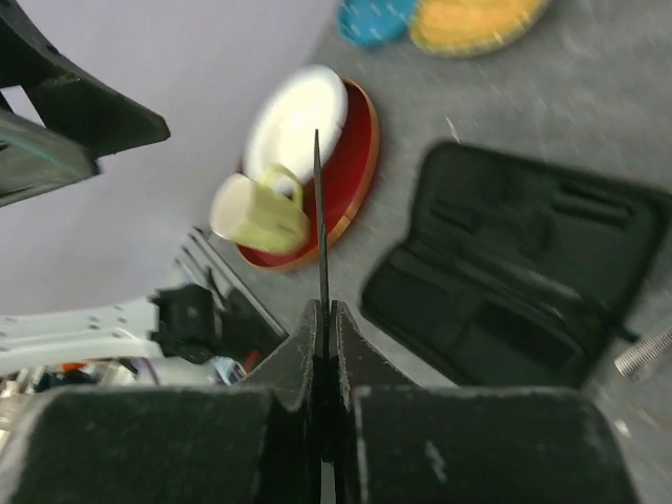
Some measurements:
### how far away is the spot at [651, 188] from the camera in this shot
Report lengths in cm. Answer in JSON.
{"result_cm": 28.2}

### What's the distance to the spot at [350, 78] from the camera position? Report lengths in cm. Answer in JSON.
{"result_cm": 61.7}

### Checking: how far is the spot at [309, 476] from my camera right now? Report lengths in cm. Answer in JSON.
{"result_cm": 6.3}

### Is the spot at [474, 19] nearer to the camera than the spot at [370, 43], or the other way round? Answer in JSON.
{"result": "spot at [474, 19]"}

### Camera-to-spot at [26, 238] range? Report lengths in cm. Answer in JSON.
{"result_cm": 64.5}

